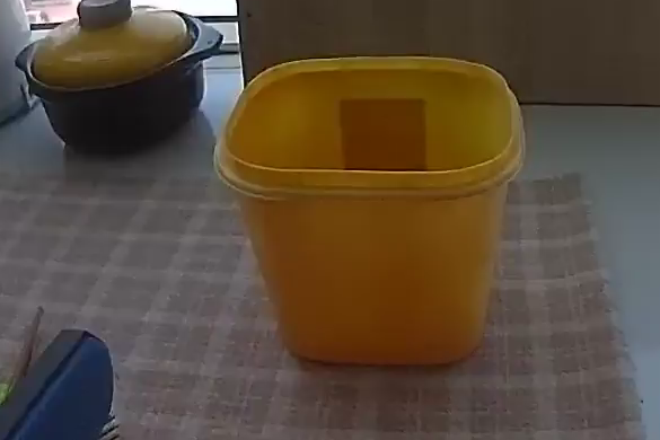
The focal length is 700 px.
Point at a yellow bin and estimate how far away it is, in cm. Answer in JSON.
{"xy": [403, 217], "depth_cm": 30.7}
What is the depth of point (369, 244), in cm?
31.8
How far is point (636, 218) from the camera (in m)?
0.49
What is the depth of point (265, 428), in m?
0.35
